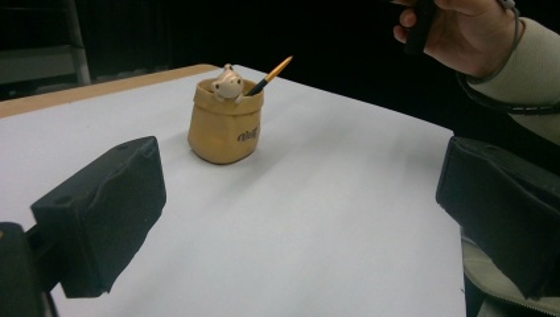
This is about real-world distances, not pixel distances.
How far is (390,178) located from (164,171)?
26.5 cm

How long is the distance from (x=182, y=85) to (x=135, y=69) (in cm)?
222.0

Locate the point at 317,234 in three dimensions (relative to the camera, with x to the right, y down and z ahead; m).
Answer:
(0.034, 0.068, 0.257)

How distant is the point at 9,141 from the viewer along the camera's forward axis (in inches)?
11.76

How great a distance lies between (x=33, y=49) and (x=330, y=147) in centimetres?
180.0

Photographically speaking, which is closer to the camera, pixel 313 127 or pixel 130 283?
pixel 130 283

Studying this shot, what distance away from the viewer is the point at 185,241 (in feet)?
0.747

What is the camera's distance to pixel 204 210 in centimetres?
26.1

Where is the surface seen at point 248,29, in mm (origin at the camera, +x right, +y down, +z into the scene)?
(-122, -504, 1117)

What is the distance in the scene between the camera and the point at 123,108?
0.405m

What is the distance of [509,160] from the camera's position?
72 millimetres

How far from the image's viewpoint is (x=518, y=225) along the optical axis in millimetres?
64

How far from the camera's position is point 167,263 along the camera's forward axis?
208 millimetres

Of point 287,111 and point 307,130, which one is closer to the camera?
point 307,130

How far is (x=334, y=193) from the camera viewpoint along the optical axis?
31.4cm

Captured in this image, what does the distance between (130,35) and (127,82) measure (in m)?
2.091

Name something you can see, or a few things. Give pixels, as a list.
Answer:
- pencil (271, 74)
